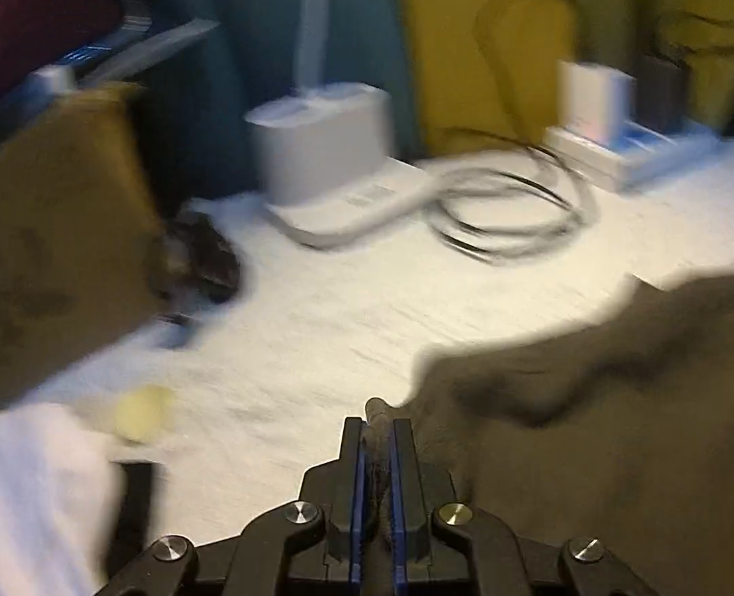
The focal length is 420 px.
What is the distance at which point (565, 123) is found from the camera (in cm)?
29.0

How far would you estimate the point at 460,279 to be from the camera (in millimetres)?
207

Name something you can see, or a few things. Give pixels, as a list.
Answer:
- cardboard box (5, 256)

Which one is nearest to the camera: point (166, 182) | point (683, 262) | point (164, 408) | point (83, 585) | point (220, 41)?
point (83, 585)

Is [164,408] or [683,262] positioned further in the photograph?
[683,262]

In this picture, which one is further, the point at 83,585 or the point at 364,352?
the point at 364,352

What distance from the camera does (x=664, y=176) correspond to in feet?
0.88

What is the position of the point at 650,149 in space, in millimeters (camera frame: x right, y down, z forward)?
(215, -118, 254)

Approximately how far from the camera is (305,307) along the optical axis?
208mm

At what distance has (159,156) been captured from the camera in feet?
0.91

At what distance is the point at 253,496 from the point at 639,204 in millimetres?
286

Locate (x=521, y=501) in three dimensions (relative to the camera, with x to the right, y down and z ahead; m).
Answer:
(0.043, 0.056, 0.101)

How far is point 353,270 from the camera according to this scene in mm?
226

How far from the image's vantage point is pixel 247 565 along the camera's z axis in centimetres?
5.9

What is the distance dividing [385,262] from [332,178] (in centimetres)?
8.4

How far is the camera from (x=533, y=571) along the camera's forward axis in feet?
0.20

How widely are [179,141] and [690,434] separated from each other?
34.5cm

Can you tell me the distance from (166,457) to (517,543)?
0.14 meters
